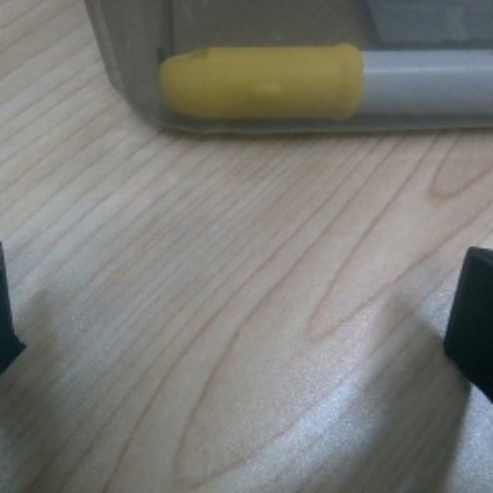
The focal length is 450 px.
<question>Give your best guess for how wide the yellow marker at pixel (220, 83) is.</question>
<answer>1.6 cm</answer>
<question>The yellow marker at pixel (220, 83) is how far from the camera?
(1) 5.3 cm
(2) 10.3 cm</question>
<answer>2</answer>
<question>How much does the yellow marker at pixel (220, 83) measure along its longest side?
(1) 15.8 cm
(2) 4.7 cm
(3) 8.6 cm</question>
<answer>2</answer>
